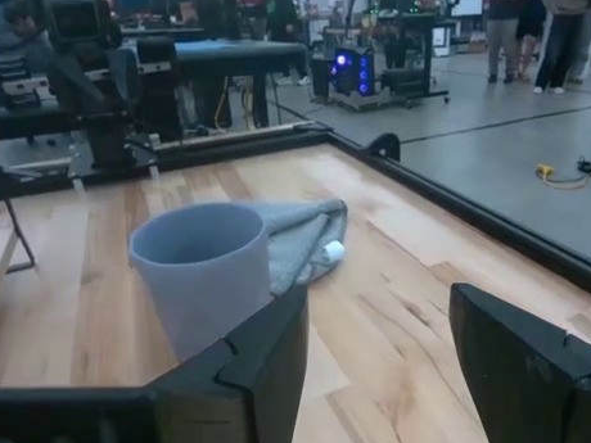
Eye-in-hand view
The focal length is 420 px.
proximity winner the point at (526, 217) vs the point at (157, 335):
The point at (157, 335)
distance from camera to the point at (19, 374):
322 mm
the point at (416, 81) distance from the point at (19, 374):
4952 mm
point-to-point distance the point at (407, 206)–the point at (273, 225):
179 mm
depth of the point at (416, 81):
4680 mm
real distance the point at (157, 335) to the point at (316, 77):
5155 mm
